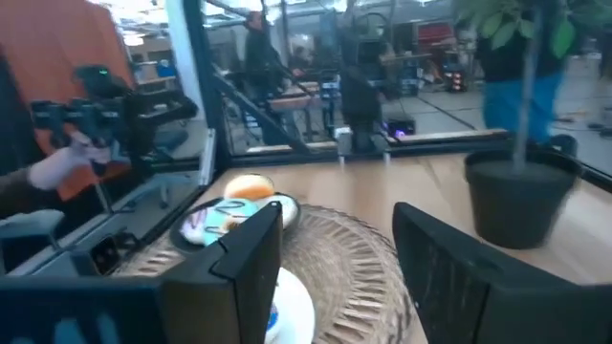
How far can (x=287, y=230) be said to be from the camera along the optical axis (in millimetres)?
458

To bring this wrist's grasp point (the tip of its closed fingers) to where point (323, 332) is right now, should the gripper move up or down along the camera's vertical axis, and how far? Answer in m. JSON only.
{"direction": "down", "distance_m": 0.134}

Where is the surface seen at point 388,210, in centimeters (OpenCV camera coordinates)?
(13.9, 6.7, 52.1)

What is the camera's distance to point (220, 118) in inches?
31.00

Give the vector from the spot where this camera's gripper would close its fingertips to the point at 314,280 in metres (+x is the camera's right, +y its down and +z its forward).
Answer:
(-0.001, 0.110, 0.252)

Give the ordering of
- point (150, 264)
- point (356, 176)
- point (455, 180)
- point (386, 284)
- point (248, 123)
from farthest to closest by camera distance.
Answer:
point (248, 123), point (356, 176), point (455, 180), point (150, 264), point (386, 284)

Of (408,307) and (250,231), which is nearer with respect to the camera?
(250,231)

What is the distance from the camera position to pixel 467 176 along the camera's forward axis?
413 millimetres

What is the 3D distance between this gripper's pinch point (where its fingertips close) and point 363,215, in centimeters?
41.9

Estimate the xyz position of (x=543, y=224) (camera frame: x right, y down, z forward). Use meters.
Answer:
(0.282, 0.064, 0.365)

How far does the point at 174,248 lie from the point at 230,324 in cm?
44.5

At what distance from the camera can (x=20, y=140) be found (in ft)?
7.998

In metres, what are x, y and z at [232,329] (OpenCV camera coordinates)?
(-0.015, 0.033, 0.065)

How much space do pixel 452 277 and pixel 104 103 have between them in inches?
28.17

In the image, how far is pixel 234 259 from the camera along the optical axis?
6.7 cm

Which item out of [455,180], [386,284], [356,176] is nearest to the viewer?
[386,284]

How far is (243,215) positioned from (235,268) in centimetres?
36.1

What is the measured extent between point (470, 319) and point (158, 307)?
0.203 ft

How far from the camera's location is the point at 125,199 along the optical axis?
290.5 cm

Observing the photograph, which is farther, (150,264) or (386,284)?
(150,264)

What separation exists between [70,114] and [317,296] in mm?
583

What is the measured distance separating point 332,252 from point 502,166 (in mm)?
257

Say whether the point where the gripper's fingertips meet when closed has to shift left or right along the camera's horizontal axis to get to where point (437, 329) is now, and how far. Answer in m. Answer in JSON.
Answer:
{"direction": "right", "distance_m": 0.023}

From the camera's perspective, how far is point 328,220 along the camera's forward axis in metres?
0.494

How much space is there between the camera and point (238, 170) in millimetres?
811

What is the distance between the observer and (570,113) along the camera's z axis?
3933 mm
